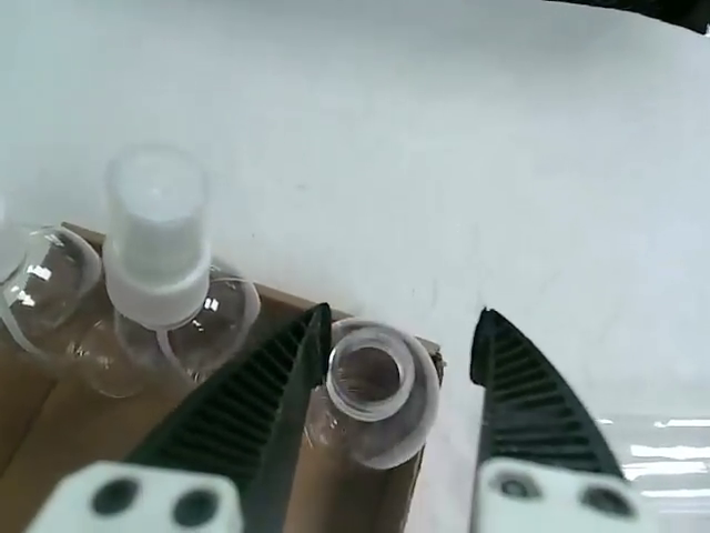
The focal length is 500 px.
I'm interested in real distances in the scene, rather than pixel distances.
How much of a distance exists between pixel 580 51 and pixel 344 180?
6.44 inches

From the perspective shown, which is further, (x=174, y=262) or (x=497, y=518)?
(x=174, y=262)

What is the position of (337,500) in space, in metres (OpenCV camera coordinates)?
(-0.012, 0.094, 0.201)

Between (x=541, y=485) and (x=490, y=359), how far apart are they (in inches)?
1.54

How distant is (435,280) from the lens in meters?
0.239

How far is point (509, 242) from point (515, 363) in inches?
5.73

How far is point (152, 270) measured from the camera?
10.0cm

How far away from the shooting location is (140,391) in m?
0.212

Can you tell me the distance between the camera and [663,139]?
0.890 feet

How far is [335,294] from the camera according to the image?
0.235 metres

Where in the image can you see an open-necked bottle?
(373, 388)

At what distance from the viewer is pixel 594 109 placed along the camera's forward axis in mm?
279

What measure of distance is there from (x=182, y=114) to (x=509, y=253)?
0.199m

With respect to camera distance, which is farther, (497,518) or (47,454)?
(47,454)

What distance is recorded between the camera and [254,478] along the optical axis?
83 millimetres

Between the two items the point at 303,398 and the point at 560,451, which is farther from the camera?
the point at 303,398

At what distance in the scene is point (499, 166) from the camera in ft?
0.869

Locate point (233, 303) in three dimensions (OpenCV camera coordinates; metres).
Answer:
(-0.038, 0.011, 0.144)
